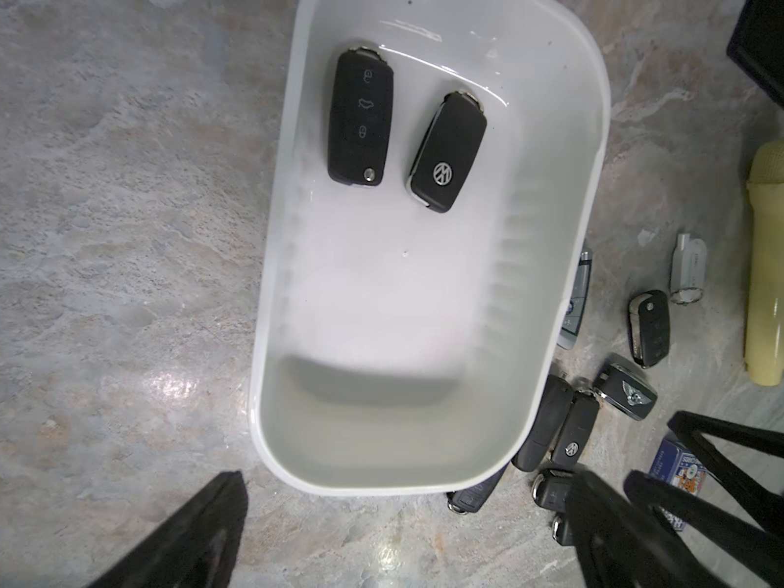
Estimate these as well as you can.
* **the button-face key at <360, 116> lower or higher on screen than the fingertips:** Higher
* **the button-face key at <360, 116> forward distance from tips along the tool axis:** 144 millimeters
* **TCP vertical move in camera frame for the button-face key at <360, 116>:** Up
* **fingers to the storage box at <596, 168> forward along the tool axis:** 127 millimeters
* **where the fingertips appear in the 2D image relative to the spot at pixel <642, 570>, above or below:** Above
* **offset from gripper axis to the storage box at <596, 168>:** Right 105 millimeters; up 66 millimeters
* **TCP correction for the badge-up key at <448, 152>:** Right 28 millimeters; up 72 millimeters
